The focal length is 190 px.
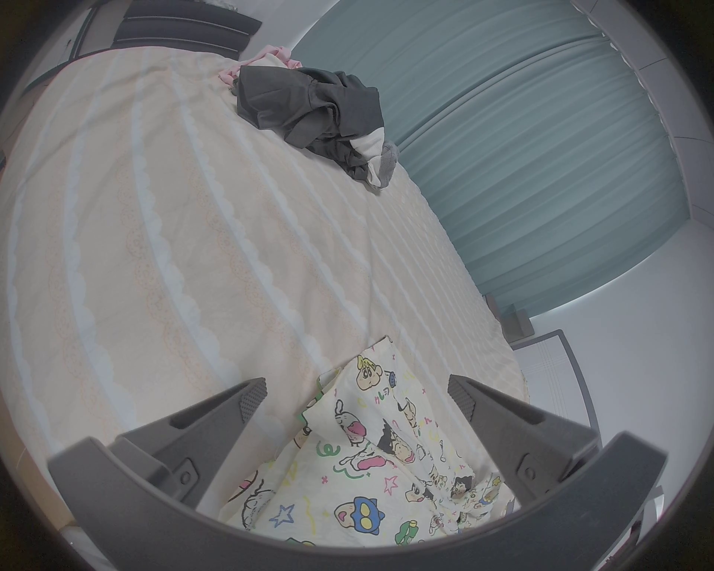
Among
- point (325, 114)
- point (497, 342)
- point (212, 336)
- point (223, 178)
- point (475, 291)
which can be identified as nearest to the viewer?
point (212, 336)

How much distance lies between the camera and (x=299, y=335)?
0.18 m

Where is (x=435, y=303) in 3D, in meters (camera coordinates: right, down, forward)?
(0.198, 0.043, 0.462)

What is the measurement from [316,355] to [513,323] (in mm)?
1696

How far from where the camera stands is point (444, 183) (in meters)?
1.20

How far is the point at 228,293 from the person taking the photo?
0.15 m

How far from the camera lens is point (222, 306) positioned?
0.457ft

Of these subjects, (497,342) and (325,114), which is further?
(497,342)

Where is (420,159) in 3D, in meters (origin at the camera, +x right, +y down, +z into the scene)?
(0.466, -0.916, 1.198)

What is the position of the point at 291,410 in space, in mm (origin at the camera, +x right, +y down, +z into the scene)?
(-56, 106, 142)

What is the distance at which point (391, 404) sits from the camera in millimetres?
217

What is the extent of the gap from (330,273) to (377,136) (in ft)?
1.18

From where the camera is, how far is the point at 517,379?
64.3cm

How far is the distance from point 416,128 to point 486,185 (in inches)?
25.14

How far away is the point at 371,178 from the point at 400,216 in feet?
0.54

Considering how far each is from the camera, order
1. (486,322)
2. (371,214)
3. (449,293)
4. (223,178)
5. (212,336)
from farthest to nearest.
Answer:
(486,322) → (449,293) → (371,214) → (223,178) → (212,336)

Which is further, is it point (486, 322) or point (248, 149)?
point (486, 322)

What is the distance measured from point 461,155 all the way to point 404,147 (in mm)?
416

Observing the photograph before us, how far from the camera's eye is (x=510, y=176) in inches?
37.93

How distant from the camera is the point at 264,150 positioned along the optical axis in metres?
0.25

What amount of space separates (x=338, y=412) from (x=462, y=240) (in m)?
1.50

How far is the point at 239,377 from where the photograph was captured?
0.414ft

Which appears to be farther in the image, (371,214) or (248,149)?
(371,214)
